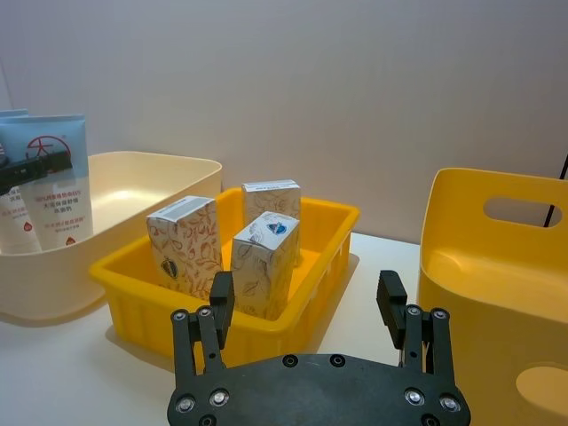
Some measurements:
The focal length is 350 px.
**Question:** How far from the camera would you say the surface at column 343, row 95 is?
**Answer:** 0.461 metres

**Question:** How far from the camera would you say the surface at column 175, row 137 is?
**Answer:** 0.595 metres

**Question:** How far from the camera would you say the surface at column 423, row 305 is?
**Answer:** 0.212 metres

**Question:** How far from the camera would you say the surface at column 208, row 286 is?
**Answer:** 0.350 metres

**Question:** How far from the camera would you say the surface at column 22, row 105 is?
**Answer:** 0.724 metres

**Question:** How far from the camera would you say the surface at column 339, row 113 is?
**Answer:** 0.471 metres

